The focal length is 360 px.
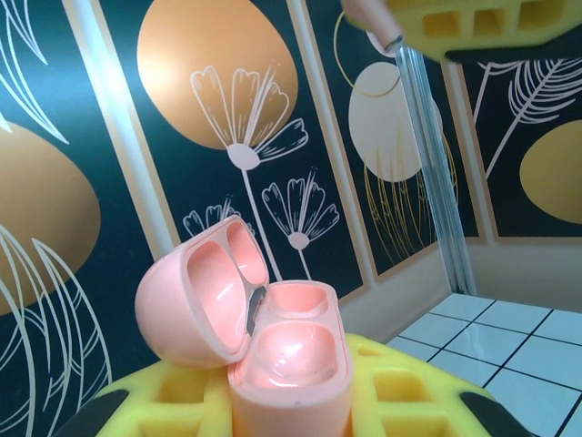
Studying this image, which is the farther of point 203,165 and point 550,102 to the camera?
point 550,102

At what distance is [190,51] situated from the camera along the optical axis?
0.530 meters

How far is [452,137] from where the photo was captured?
0.768 metres

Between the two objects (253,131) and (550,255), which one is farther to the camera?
(550,255)

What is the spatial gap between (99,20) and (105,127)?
0.463ft

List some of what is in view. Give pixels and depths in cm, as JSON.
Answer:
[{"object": "salmon-pink glossy plastic charging case", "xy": [273, 337], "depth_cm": 6.9}]

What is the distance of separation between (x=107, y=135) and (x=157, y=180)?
85 millimetres

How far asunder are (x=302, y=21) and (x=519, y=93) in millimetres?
412

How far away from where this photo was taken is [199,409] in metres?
0.061

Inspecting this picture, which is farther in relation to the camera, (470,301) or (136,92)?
(470,301)

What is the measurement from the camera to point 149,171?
1.625 feet

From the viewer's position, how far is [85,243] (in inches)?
17.76

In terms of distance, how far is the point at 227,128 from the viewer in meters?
0.559

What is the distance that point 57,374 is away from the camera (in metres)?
0.431

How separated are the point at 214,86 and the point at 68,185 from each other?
0.250 meters

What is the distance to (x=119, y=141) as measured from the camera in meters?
0.476

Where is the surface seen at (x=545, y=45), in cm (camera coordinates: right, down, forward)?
(7.1, -4.8, 9.9)

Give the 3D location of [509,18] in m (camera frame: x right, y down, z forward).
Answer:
(0.058, -0.053, 0.093)
